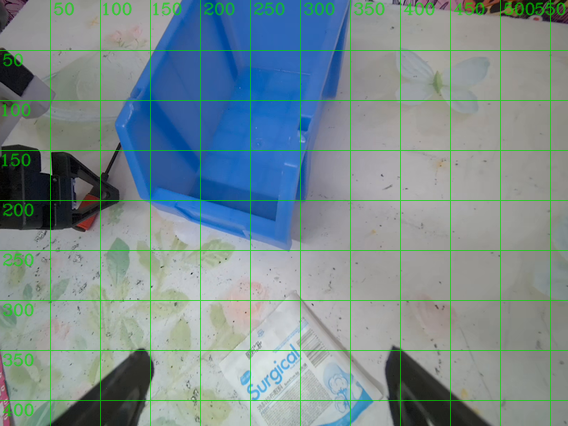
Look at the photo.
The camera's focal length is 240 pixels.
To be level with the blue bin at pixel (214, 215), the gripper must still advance 14 centimetres.
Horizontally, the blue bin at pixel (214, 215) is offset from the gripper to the left.
